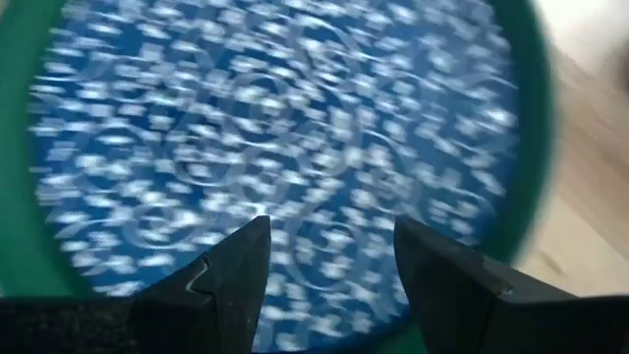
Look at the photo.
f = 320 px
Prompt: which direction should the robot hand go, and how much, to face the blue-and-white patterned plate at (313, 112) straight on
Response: Left 11 millimetres; up 31 millimetres.

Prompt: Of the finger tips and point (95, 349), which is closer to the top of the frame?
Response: The finger tips.

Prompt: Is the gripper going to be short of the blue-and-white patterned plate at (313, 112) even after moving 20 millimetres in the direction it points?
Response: Yes.

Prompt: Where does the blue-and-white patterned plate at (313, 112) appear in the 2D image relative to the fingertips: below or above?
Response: Above.

